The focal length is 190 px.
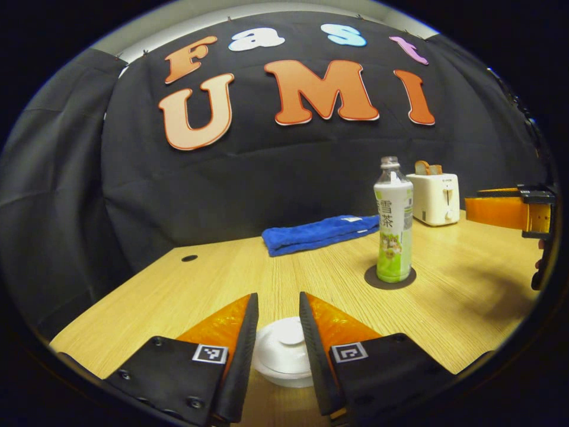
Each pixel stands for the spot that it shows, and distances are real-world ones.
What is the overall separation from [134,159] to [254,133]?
510 millimetres

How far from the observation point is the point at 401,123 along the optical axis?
0.543m

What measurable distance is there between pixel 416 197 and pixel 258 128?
0.559 metres

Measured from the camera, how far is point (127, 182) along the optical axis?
1.837 ft

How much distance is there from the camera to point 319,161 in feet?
1.962

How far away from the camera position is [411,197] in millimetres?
214

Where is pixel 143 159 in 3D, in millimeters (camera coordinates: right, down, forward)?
(-561, -250, 576)

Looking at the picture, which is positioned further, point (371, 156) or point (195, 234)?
point (195, 234)

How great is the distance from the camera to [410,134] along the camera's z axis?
0.556 metres

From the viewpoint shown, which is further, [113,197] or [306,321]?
[113,197]

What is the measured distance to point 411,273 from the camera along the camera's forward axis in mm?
256

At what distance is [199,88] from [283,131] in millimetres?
392

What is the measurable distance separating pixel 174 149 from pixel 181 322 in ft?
2.086

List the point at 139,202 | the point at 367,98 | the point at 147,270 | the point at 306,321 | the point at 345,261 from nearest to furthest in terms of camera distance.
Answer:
1. the point at 306,321
2. the point at 345,261
3. the point at 147,270
4. the point at 367,98
5. the point at 139,202

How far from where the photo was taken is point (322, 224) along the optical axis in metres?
0.585

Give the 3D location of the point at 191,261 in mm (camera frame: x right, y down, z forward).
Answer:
(-281, 164, 507)

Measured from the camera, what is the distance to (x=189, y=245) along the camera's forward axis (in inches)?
26.85

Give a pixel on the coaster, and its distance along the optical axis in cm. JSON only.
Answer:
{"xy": [411, 279], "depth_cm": 23.9}

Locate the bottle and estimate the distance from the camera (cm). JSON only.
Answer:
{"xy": [394, 231], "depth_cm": 23.2}
